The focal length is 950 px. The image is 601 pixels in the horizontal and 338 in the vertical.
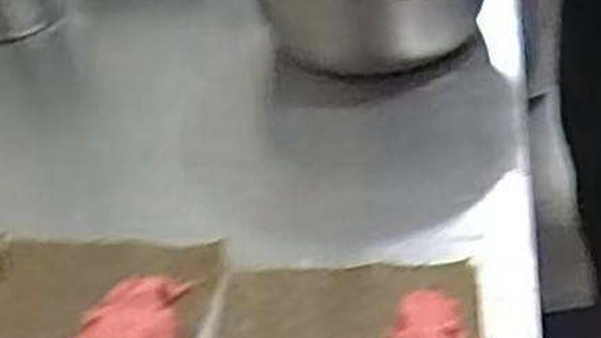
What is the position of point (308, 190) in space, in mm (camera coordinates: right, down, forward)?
(7, 18, 804)

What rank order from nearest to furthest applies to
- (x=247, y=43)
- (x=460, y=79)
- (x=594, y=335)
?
(x=460, y=79), (x=247, y=43), (x=594, y=335)

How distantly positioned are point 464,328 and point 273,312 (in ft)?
0.48

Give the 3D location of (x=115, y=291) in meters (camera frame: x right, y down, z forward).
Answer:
(-0.132, 0.087, 0.705)

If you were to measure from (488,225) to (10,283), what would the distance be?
365 millimetres

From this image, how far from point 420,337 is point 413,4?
1.113 feet

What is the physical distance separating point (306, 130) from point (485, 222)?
204 millimetres

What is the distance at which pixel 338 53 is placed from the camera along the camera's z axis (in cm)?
88.1

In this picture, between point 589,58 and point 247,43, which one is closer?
point 247,43

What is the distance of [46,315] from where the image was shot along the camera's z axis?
2.324 feet

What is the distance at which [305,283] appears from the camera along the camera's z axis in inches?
28.13

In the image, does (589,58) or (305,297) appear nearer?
(305,297)

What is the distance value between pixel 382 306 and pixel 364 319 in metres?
0.02

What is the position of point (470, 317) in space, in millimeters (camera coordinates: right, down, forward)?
(115, 100, 644)

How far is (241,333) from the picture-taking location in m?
0.68

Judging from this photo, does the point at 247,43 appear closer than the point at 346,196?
No

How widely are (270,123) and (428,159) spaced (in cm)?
14.9

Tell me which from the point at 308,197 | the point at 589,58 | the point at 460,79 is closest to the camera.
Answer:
the point at 308,197

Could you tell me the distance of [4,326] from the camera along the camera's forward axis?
71.3cm

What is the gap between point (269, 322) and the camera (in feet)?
2.27

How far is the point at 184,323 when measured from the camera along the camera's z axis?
0.69 m

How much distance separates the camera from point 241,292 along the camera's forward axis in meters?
0.71

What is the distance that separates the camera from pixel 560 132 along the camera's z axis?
1349 mm
